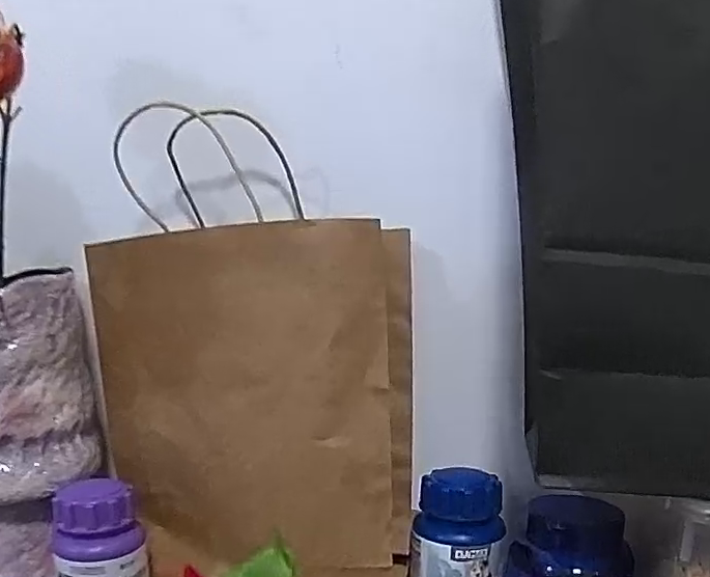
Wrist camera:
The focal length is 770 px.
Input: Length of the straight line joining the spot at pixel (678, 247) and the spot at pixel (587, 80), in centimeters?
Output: 9.9 cm
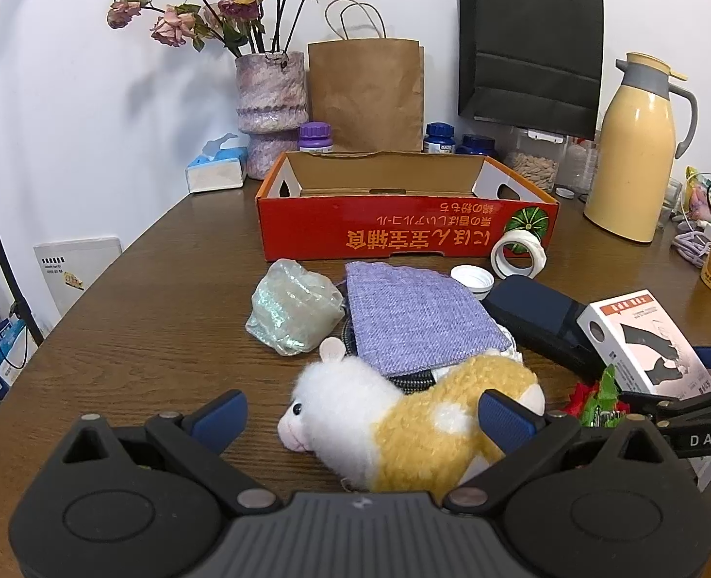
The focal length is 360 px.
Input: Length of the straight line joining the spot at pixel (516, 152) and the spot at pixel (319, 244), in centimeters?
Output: 45.7 cm
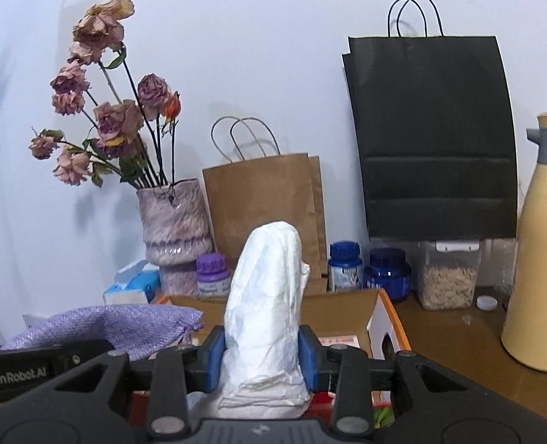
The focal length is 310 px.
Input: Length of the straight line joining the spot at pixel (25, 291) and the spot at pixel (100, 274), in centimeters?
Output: 49.0 cm
